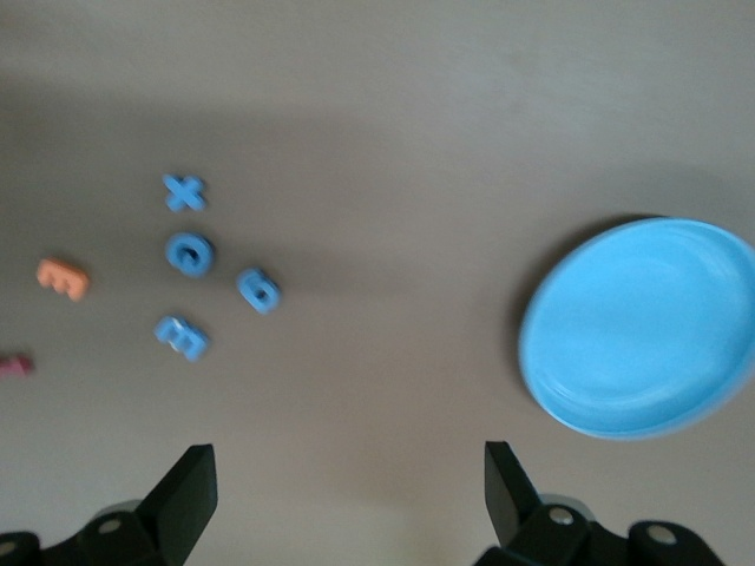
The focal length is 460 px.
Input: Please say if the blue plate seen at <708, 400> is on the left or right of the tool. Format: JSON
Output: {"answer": "right"}
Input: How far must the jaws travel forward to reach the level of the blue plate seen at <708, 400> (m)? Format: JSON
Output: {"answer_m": 0.217}
